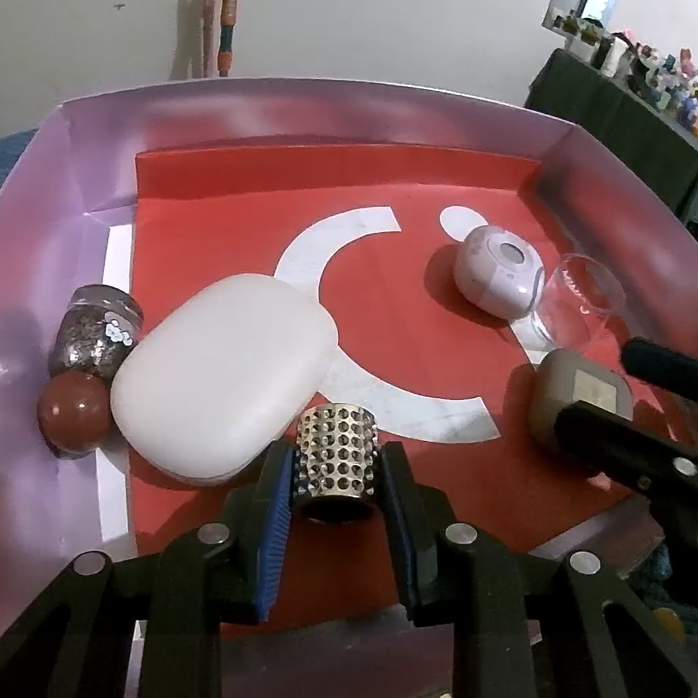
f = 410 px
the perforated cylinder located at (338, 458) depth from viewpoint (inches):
4.2
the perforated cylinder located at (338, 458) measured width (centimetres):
2.1
